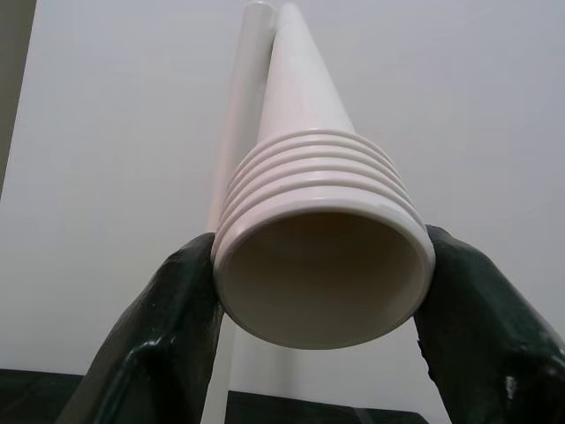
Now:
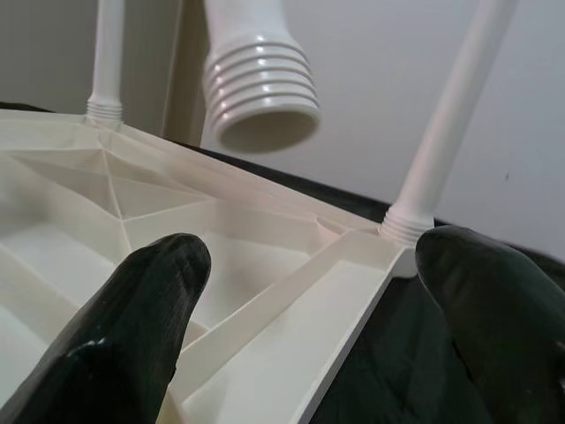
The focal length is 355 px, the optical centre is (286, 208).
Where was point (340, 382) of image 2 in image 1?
out of view
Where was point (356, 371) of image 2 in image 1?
out of view
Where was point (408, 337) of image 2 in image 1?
out of view
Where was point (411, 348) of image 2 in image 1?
out of view
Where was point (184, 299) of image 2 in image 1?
on the gripper
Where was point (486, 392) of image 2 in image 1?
on the gripper
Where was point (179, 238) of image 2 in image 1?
on the gripper
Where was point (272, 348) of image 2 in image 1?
out of view
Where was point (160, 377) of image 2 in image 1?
on the gripper
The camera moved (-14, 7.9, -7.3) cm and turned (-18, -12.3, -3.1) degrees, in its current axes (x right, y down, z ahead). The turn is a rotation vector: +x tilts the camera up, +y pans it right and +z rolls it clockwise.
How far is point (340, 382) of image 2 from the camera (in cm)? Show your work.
In image 1: out of view, so can't triangulate
Depth by eye ~ 19.7 cm
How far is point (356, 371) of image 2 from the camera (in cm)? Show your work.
In image 1: out of view, so can't triangulate
Depth by eye ~ 21.1 cm
